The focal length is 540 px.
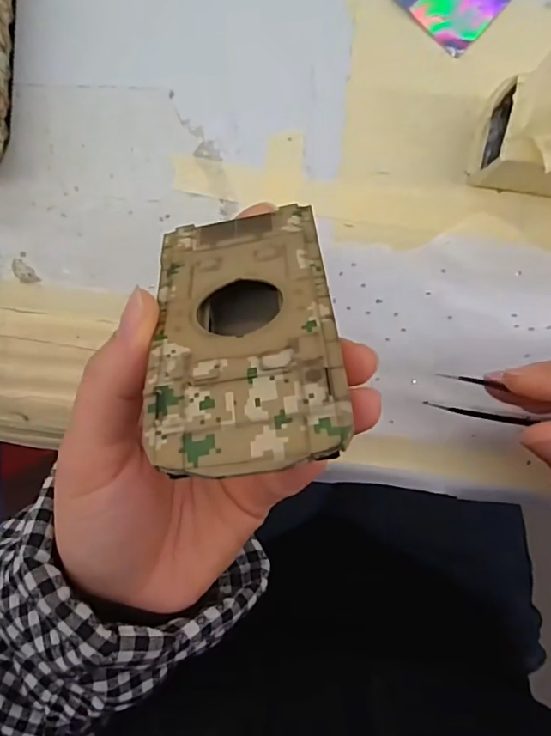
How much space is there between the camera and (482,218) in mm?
234

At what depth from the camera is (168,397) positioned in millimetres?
131

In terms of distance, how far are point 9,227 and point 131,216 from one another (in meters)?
0.057

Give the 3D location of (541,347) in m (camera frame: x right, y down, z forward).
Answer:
(0.112, -0.008, 0.237)

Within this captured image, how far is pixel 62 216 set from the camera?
0.789 ft

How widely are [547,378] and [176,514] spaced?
13.5cm

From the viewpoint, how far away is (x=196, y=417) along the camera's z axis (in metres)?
0.127

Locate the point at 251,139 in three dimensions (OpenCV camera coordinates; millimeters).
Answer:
(-11, -97, 236)

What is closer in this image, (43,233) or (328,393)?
(328,393)

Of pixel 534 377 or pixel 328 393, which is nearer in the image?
pixel 328 393

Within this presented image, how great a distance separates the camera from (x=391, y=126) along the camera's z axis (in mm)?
234

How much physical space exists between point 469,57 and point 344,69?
0.163 ft

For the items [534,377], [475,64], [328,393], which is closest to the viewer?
[328,393]

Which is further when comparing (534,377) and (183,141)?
(183,141)

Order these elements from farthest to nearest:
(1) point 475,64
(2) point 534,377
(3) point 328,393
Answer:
(1) point 475,64, (2) point 534,377, (3) point 328,393

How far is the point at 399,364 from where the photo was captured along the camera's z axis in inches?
9.42

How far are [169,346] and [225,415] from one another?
30 millimetres

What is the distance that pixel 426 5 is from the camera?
23.1 centimetres

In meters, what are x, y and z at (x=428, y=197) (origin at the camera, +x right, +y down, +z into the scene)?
(0.063, -0.070, 0.236)

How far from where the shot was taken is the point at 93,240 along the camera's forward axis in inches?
9.43

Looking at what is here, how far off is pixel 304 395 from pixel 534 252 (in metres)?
0.155

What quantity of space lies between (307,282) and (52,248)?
144 millimetres

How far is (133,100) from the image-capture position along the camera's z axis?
0.775ft
